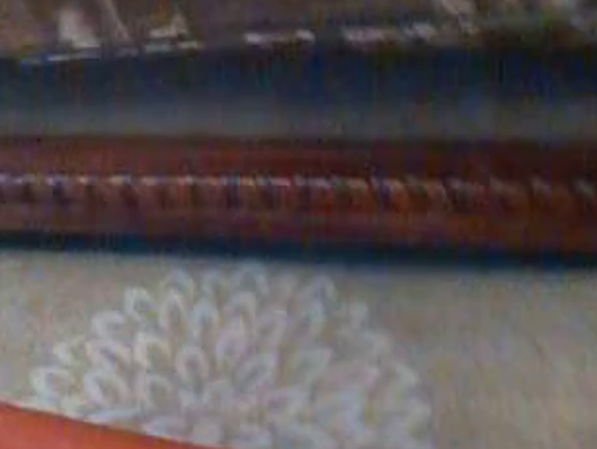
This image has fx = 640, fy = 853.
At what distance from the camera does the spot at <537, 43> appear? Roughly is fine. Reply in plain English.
The spot at <537, 43> appears at a camera distance of 52 cm.
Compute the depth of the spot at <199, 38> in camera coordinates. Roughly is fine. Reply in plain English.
Seen from the camera, the spot at <199, 38> lies at a depth of 55 cm.
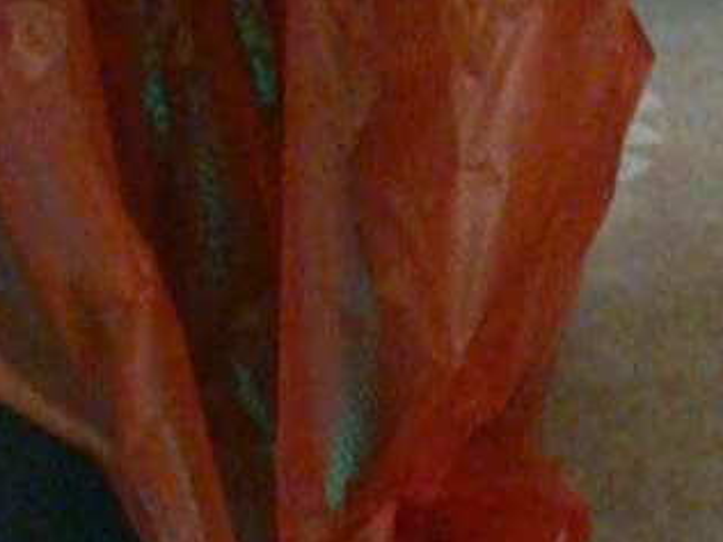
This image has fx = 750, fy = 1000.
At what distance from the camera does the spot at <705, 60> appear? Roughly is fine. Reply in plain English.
The spot at <705, 60> appears at a camera distance of 65 cm.
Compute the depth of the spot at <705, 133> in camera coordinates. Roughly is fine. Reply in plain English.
Seen from the camera, the spot at <705, 133> lies at a depth of 56 cm.
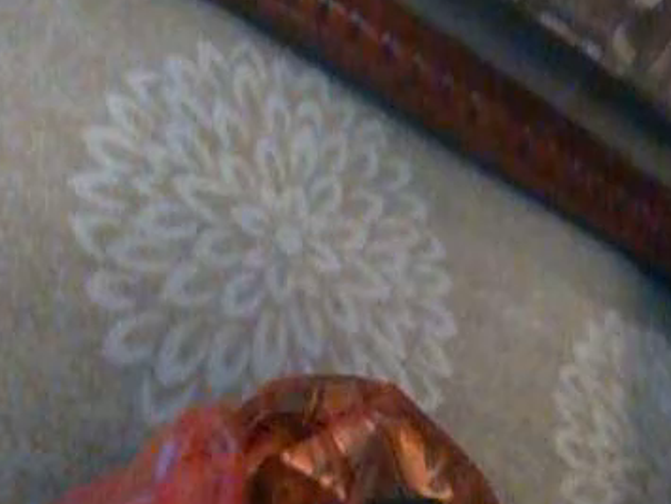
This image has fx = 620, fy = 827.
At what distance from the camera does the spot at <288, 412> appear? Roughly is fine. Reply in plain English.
The spot at <288, 412> appears at a camera distance of 31 cm.
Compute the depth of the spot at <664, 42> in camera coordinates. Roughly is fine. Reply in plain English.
Seen from the camera, the spot at <664, 42> lies at a depth of 59 cm.
